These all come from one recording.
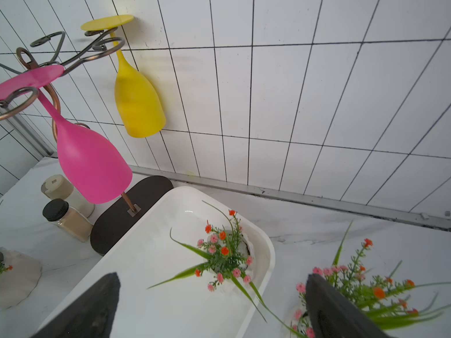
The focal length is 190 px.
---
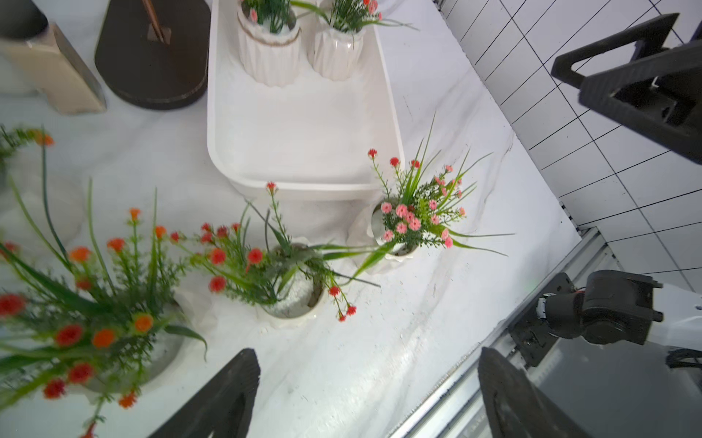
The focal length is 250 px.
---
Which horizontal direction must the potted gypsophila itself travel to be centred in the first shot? left
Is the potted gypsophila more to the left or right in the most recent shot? left
